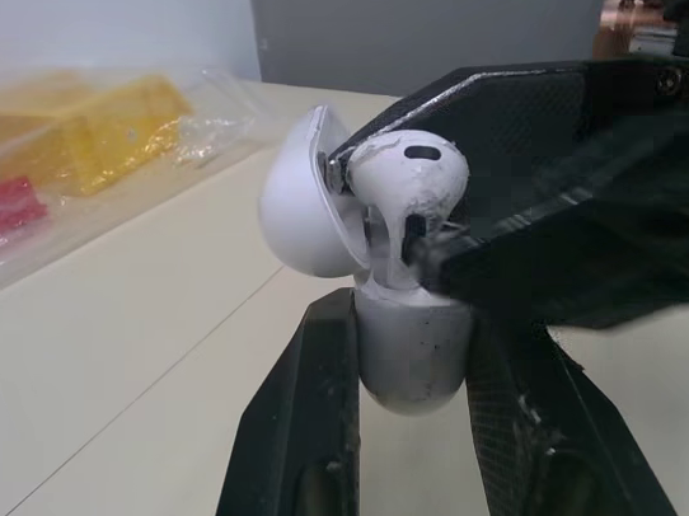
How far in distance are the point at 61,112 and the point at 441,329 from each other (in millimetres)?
447

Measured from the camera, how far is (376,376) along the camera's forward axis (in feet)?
0.266

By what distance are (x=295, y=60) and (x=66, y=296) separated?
63.1cm

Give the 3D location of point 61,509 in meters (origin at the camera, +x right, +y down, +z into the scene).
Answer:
(-0.112, 0.099, 0.202)

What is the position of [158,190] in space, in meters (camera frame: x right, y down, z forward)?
(-0.166, -0.061, 0.456)

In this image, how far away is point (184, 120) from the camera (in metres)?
0.502

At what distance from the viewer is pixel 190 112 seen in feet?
1.667

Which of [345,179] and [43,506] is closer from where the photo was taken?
[345,179]

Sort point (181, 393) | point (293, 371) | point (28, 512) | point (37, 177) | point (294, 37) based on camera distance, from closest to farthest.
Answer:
point (293, 371) < point (28, 512) < point (181, 393) < point (37, 177) < point (294, 37)

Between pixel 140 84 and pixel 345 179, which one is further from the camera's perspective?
pixel 140 84

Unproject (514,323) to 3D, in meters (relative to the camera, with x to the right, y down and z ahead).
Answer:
(0.022, 0.009, 0.065)

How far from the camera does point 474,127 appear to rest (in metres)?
0.081

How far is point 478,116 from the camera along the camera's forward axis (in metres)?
0.080

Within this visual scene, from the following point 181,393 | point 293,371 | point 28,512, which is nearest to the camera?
point 293,371

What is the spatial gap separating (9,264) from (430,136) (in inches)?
14.98

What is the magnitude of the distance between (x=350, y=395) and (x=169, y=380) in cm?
21.7

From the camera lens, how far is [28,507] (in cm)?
20.3

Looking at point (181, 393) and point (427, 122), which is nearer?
point (427, 122)

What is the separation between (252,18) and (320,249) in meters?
0.869

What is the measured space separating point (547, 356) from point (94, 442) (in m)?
0.224

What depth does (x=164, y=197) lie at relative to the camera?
446mm

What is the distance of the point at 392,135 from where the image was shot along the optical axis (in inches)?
2.80

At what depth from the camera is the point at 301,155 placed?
70 millimetres
